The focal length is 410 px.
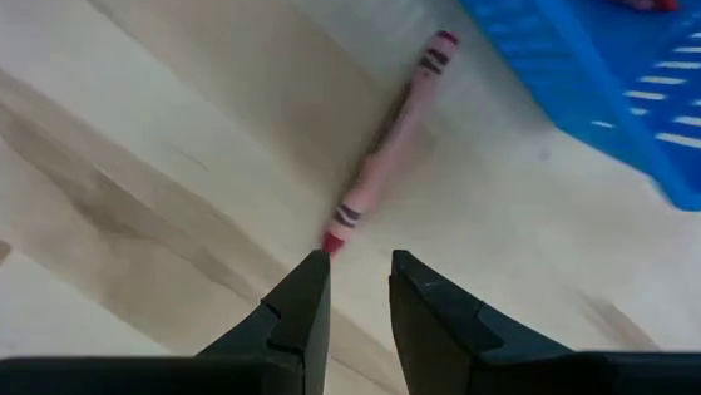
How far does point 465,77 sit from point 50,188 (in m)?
0.154

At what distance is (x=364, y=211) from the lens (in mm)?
153

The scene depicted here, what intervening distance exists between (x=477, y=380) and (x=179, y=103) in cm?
12.5

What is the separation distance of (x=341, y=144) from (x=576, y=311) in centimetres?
12.1

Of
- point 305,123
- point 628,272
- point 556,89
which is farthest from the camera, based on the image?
point 628,272

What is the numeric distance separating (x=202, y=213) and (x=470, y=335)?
0.111 m

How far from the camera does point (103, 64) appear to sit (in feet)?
0.437

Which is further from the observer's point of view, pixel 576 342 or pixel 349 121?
pixel 576 342

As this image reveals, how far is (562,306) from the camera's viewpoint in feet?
0.566

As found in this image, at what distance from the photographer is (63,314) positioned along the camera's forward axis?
14.9cm

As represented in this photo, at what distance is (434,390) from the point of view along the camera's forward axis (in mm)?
76

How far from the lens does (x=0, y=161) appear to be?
0.135 meters

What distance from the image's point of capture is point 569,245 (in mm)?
167

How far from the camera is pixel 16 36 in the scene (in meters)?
0.128

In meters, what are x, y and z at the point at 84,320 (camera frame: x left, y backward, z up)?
(0.103, -0.151, -0.048)

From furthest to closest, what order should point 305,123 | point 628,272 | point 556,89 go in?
point 628,272, point 305,123, point 556,89

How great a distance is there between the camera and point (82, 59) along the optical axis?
0.132 metres

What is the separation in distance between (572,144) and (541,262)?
47 mm

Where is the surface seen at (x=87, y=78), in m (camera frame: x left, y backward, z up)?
(0.089, -0.133, 0.040)

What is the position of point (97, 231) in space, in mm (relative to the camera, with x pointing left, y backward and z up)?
(93, -144, -12)

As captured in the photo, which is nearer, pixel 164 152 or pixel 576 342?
pixel 164 152

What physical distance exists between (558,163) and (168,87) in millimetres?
145
